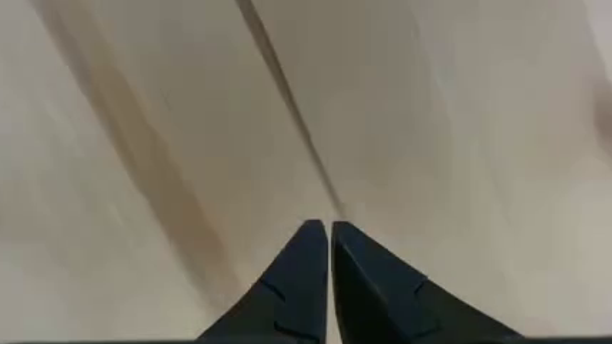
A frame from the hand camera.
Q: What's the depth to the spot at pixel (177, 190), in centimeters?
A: The depth is 11.4 cm.
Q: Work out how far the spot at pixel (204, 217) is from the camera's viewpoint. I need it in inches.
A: Depth: 4.6 in.
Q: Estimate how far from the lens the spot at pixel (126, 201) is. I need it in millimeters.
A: Approximately 112 mm.
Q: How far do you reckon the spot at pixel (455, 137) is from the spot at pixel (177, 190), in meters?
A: 0.071 m
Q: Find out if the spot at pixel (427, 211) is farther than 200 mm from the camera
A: No
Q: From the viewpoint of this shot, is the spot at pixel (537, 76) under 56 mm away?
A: No
